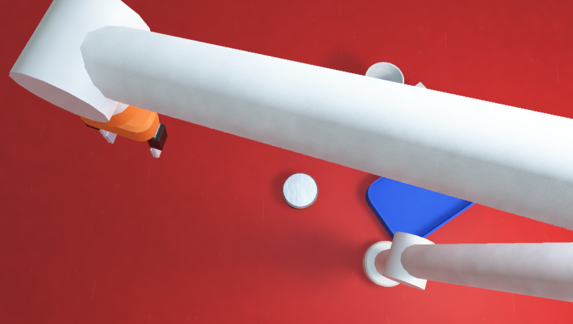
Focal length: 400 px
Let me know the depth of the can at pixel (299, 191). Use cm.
92.7 centimeters
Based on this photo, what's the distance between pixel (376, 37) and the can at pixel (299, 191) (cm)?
47.5 centimeters
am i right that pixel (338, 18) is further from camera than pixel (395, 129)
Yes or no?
Yes
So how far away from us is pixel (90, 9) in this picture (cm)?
29.4 centimeters
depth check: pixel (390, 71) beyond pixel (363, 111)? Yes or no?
Yes
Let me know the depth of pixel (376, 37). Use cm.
107.5 centimeters
